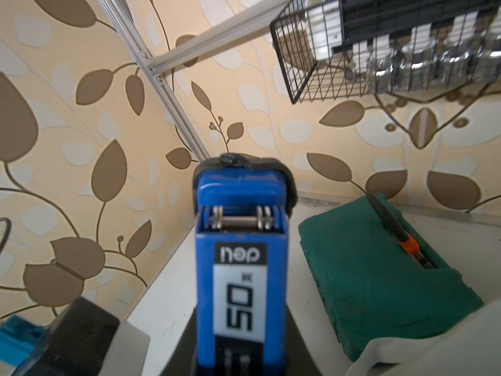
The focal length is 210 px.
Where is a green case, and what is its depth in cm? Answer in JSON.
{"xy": [385, 276], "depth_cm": 33.2}
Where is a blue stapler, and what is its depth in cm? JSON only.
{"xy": [239, 261], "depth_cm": 5.3}
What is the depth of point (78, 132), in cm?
50.6
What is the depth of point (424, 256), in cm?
35.3
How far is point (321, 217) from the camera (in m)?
0.45
